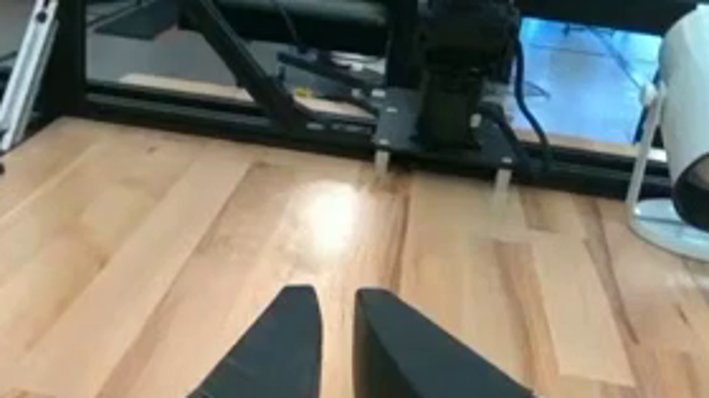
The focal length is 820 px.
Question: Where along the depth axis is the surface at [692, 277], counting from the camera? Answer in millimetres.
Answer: Roughly 606 millimetres.

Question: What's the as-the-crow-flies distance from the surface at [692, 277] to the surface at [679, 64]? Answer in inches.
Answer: It's about 6.3 inches.

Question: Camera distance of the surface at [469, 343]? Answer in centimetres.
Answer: Estimated at 47.9 centimetres.

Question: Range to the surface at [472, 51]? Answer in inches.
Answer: The depth is 28.4 inches.

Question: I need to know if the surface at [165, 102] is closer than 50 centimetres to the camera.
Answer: no

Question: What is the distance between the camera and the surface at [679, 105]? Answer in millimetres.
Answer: Close to 621 millimetres.

